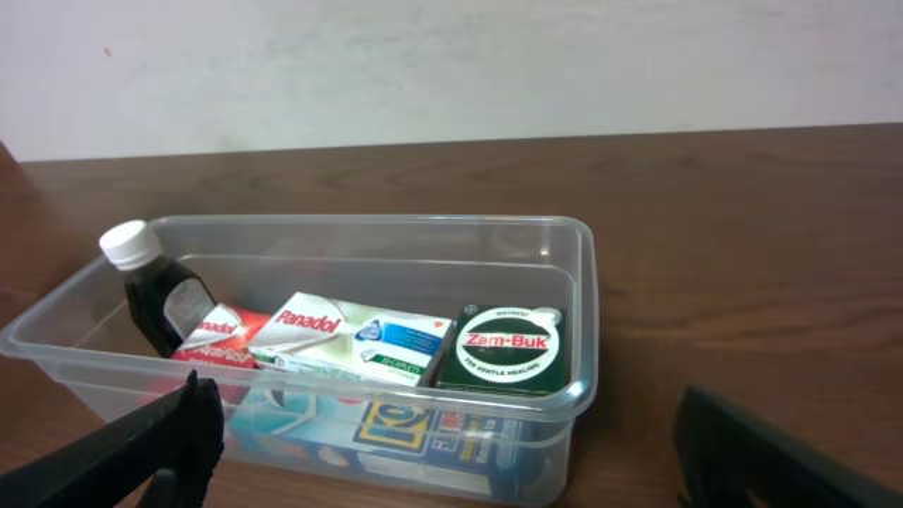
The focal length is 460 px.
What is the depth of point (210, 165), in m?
0.685
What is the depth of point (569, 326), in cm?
25.6
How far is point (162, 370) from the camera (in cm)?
22.2
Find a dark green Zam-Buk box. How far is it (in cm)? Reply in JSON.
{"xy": [505, 360], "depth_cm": 24.0}
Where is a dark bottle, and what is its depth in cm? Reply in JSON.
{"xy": [171, 301], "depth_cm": 31.5}
